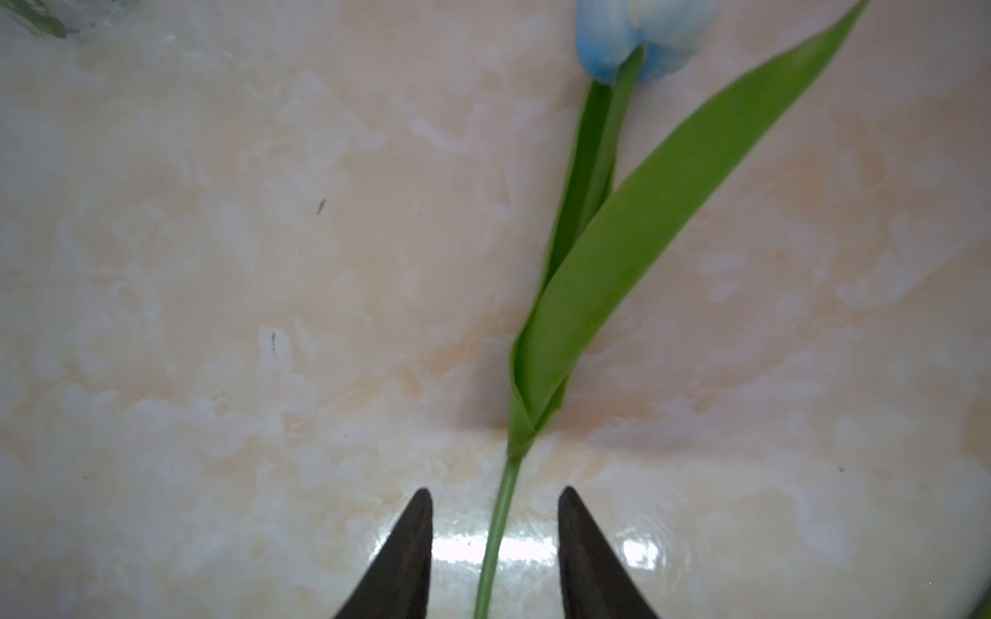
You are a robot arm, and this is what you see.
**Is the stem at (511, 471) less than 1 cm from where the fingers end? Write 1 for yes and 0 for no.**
0

